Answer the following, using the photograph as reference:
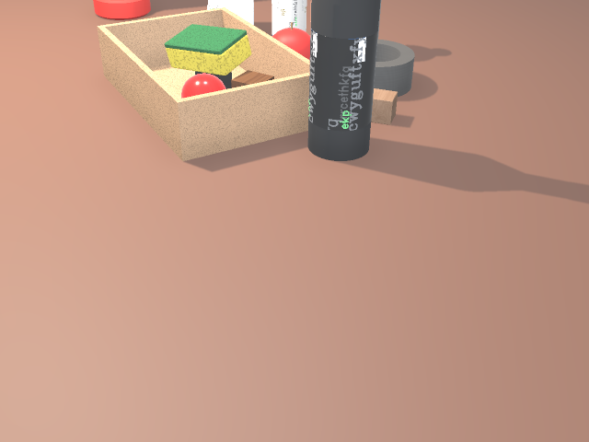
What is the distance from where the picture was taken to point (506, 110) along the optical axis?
971mm

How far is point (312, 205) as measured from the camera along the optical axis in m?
0.76

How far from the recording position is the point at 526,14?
1342 millimetres

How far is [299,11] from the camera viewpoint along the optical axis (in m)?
1.14

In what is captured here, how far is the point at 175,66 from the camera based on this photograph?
98.6cm

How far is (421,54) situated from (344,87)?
1.335ft

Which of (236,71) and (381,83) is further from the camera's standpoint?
(236,71)

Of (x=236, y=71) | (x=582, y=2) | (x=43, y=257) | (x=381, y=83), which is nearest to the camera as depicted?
(x=43, y=257)

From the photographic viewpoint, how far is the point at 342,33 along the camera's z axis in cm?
75.8

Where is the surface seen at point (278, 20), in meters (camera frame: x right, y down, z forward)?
(-0.026, -0.324, 1.146)

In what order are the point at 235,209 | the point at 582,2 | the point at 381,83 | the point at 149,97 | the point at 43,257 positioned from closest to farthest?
the point at 43,257 → the point at 235,209 → the point at 149,97 → the point at 381,83 → the point at 582,2

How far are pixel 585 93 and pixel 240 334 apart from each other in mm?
701

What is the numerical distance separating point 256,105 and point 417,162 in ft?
0.67

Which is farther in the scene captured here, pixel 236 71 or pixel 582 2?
pixel 582 2

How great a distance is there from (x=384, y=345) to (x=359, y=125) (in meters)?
0.33

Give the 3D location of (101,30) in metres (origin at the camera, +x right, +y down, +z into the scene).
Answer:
(-0.270, -0.266, 0.997)

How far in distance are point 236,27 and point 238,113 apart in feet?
0.89

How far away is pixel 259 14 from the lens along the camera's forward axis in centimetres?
131.4

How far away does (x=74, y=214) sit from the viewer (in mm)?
741

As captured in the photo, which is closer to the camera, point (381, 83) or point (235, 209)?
point (235, 209)

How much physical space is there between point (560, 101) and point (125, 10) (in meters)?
0.76

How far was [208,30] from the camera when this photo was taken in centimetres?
97.9

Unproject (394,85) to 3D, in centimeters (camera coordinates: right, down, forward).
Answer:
(14.1, -19.1, 99.1)
